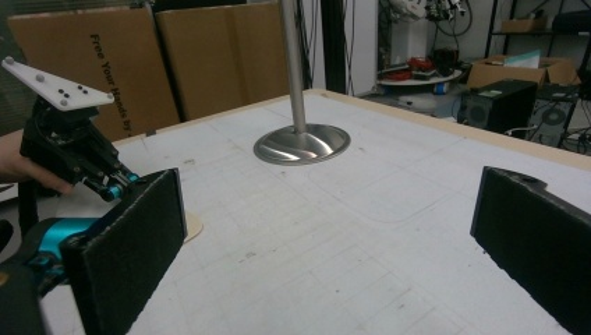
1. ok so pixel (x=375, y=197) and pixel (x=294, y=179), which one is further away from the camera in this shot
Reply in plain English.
Pixel (x=294, y=179) sits farther back.
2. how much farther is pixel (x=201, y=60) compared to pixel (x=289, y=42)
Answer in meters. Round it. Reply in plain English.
1.2 metres more distance.
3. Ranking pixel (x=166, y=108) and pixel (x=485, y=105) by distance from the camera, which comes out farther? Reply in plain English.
Pixel (x=166, y=108), I'd say.
